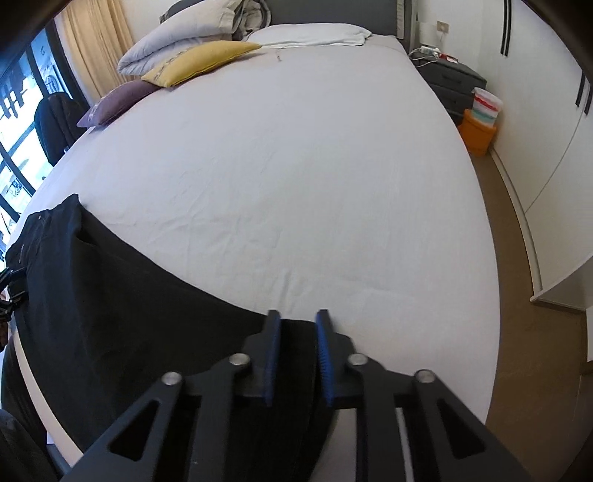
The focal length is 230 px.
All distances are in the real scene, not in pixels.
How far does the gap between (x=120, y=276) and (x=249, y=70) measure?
66.3cm

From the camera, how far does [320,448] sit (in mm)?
97

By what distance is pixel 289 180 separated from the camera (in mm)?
216

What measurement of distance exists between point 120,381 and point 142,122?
60.0cm

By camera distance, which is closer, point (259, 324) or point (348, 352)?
point (348, 352)

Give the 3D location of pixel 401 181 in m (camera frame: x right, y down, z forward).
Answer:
(0.103, -0.072, 0.202)

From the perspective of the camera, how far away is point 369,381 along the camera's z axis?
67 mm

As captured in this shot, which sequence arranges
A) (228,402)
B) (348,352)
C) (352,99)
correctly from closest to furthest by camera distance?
(228,402)
(348,352)
(352,99)

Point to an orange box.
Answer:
[478, 134]

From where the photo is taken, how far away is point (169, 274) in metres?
0.166

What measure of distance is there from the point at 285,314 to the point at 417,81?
61.4 cm

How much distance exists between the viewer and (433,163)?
0.704 ft

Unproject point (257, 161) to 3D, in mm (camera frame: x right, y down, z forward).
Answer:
(-44, -104, 240)

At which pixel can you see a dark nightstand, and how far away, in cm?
(451,85), 80.3 cm

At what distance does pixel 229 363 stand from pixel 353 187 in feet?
0.590

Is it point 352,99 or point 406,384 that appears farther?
point 352,99

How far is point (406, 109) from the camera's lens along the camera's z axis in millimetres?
293

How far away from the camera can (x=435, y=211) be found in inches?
7.07

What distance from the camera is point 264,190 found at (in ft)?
0.697
